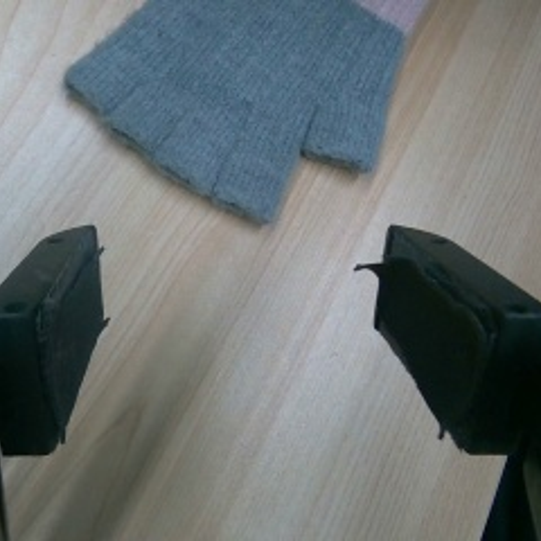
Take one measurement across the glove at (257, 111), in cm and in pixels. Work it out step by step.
Real size ≈ 11.4 cm
Edges: (98, 111), (384, 111)
Size in pixels = 384 − 98 = 286 px
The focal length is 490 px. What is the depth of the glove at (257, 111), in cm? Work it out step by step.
Depth = focal length × real size ÷ size in pixels = 490 × 11.4 ÷ 286 = 19.5 cm
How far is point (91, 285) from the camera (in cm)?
10.1
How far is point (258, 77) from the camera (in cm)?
19.2
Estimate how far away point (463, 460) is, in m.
0.173
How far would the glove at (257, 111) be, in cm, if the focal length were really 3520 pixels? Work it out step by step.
Depth = focal length × real size ÷ size in pixels = 3520 × 11.4 ÷ 286 = 140.3 cm
